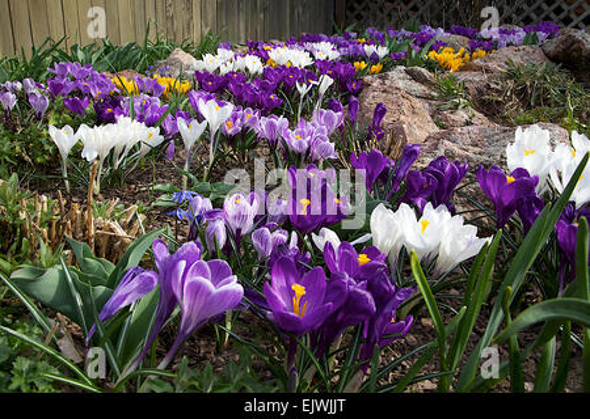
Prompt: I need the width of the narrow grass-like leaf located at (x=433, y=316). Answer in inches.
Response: 0.3

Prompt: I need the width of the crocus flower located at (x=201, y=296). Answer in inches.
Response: 1.9

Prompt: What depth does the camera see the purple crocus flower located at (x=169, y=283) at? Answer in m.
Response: 0.583

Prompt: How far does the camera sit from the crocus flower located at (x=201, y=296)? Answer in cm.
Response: 56.8

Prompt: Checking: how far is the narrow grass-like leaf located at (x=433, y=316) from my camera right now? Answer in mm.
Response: 594

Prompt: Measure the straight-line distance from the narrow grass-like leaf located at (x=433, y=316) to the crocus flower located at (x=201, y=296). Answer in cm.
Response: 17.3

